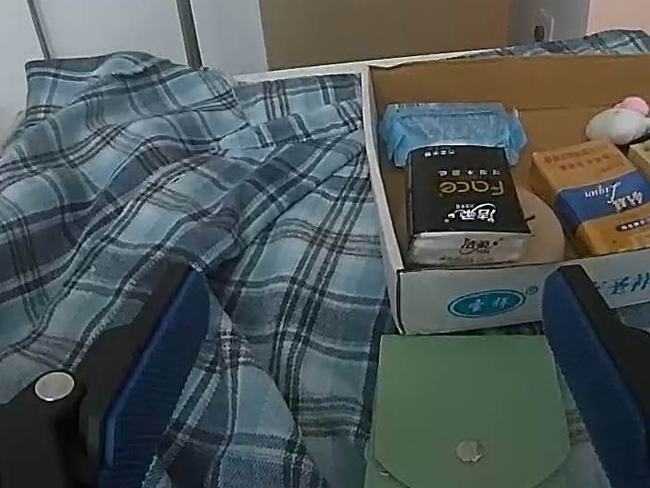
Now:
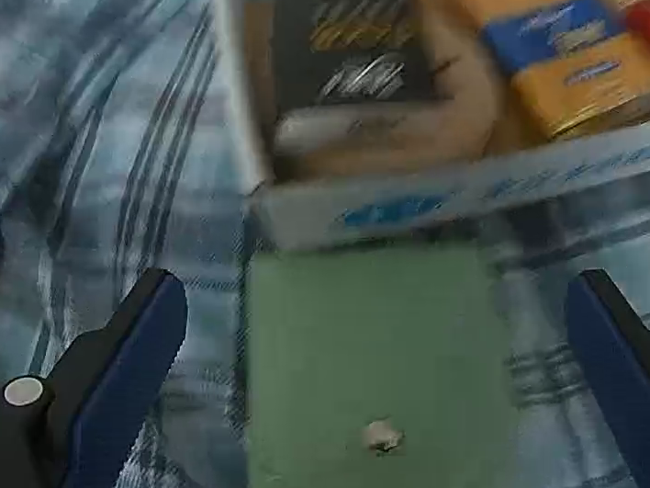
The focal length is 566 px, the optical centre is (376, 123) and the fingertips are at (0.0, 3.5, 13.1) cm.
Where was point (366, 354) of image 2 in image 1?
[461, 399]
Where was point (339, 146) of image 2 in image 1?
[454, 259]
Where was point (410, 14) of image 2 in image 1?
[506, 181]
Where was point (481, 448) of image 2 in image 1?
[541, 464]
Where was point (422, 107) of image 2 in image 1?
[513, 236]
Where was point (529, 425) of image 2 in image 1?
[579, 455]
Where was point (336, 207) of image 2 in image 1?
[450, 292]
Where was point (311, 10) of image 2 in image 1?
[437, 171]
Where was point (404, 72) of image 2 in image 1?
[501, 213]
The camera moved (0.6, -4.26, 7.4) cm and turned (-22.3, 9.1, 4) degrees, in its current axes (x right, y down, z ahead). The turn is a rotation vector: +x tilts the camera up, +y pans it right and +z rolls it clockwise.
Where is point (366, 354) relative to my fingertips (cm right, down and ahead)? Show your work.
Same point in image 1: (461, 399)
Lens distortion: too large to triangulate
Estimated depth ≈ 14.5 cm
Right of the camera ≈ -0.3 cm
Down from the camera ≈ 6.3 cm
Offset = (right, down, depth) − fingertips = (-0.3, 6.3, 14.5) − (0.0, 3.5, 13.1) = (-0.3, 2.8, 1.4) cm
Between the fingers? no
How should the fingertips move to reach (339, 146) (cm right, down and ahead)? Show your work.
Same point in image 1: (454, 259)
Lens distortion: small
Without the rotation = (454, 259) rotated by (22.3, -9.1, -4) degrees = (363, 32)
Disparity in y = 32 − 146 = -114 px
Pixels from centre = 32 − 123 = -91 px
Depth = (focal length × move down − pixels from centre × move ahead) / disparity = (566 × (-4.26) − (-91) × 7.4) / (-114) = (-2411.16 − (-673.4)) / (-114) = -1737.76 / (-114) = 15.2 cm
Right of the camera = (x − centre x) × depth / focal length = (339 − 376) × 15.2 / 566 = -1.0 cm
Down from the camera = (y − centre y) × depth / focal length = (146 − 123) × 15.2 / 566 = 0.6 cm
Offset = (right, down, depth) − fingertips = (-1.0, 0.6, 15.2) − (0.0, 3.5, 13.1) = (-1.0, -2.9, 2.1) cm
Between the fingers? no
